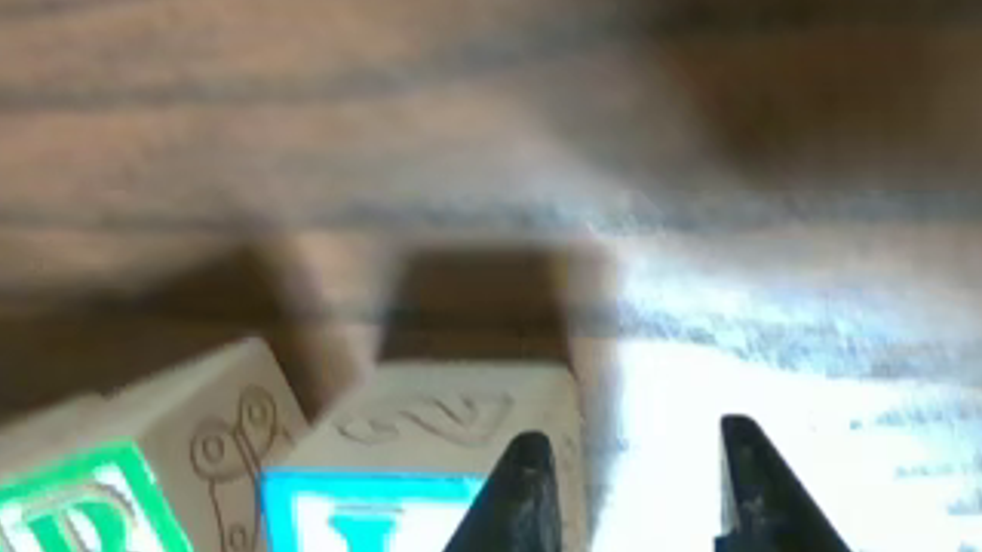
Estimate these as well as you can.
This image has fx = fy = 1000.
How much more must the gripper move forward for its fingers to be level with the blue-lettered cube at (366, 495) (cm)?
1.2 centimeters
How far left/right must the TCP travel to sit in line with the blue-lettered cube at (366, 495)?
A) 2.6 centimeters to the left
B) 2.6 centimeters to the right
A
